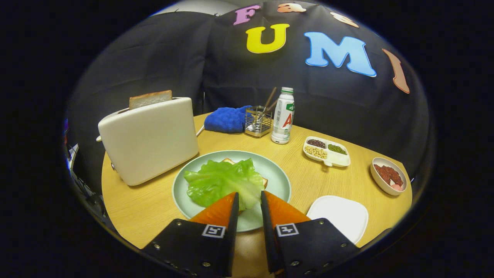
### Point to a blue cloth, then give the depth in centimeters. Answer in JSON.
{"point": [226, 119], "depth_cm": 47.2}

### Find a pale green plate. Give the pixel, then the depth in centimeters. Answer in JSON.
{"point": [276, 175], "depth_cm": 24.3}

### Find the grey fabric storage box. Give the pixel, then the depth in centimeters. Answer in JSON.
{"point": null, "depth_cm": null}

### Where in the image can you see the bare white tray? Answer in JSON.
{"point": [339, 216]}

